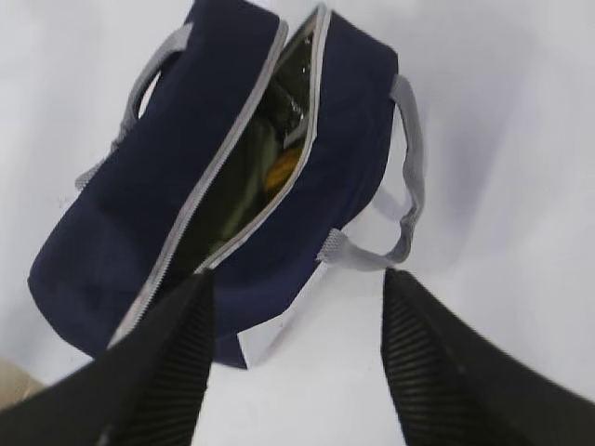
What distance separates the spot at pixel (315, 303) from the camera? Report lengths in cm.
Roughly 41 cm
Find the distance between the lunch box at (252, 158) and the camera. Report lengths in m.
Roughly 0.39 m
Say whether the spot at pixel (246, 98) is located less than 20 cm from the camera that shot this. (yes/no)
No
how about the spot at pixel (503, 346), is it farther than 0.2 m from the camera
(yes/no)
Yes
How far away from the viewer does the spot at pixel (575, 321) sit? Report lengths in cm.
Roughly 38 cm
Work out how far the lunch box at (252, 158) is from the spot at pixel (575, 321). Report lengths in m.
Roughly 0.30 m
